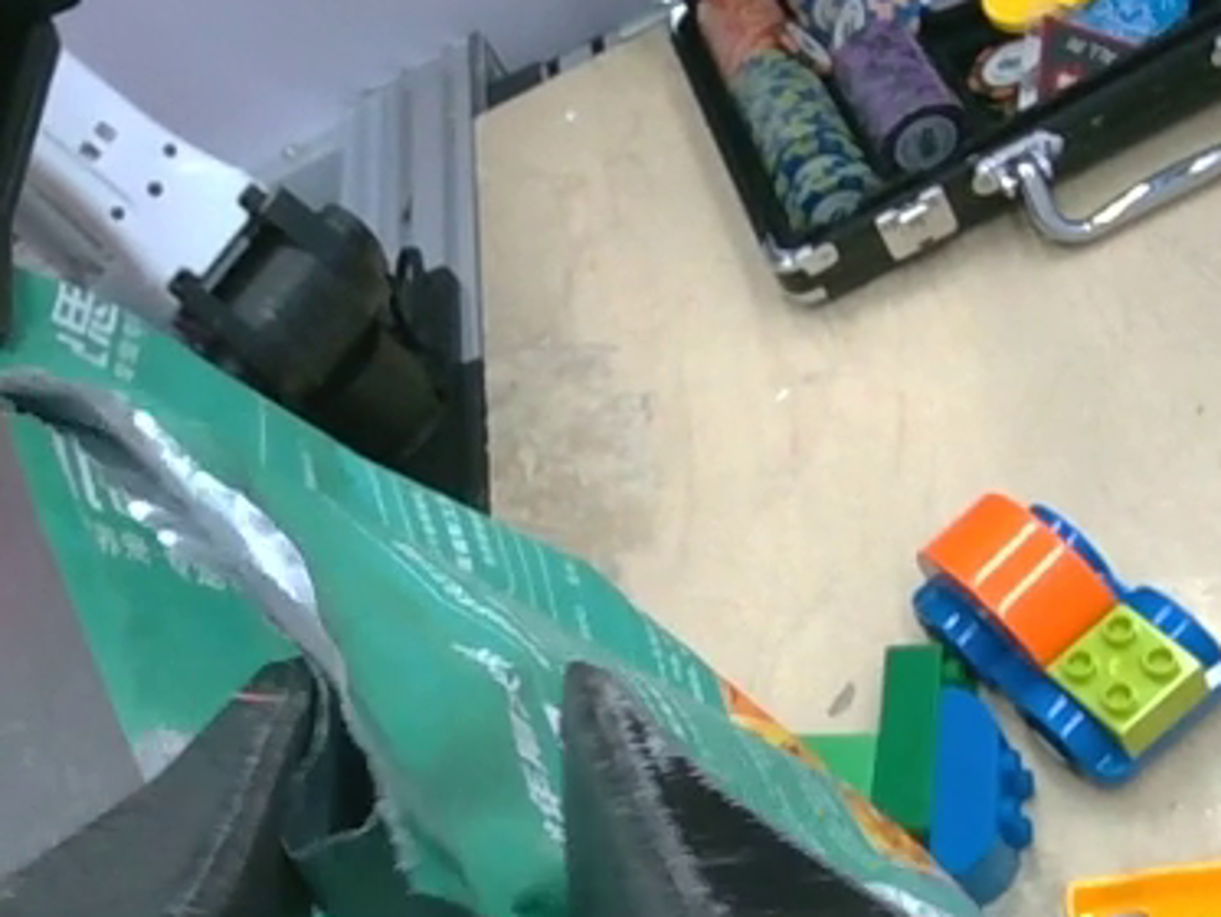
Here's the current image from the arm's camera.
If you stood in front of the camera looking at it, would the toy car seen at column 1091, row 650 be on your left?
yes

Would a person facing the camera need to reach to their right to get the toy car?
no

